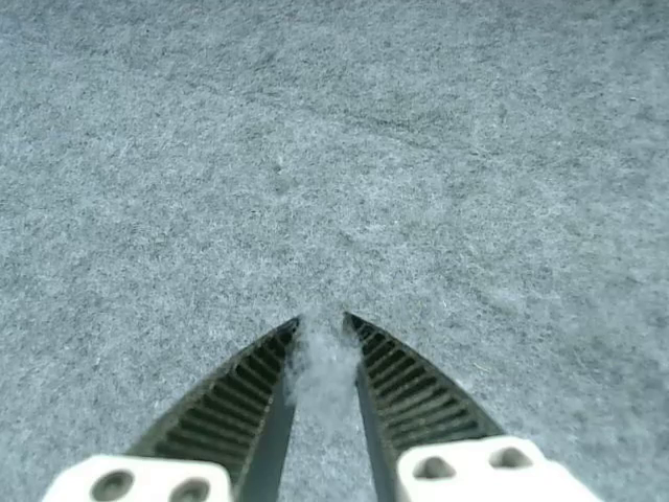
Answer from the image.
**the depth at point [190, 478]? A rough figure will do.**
3 inches

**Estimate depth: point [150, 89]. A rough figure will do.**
10 inches

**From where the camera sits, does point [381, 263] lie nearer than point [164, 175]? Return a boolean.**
true

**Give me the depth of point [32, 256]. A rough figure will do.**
9 inches

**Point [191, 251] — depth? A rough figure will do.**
8 inches

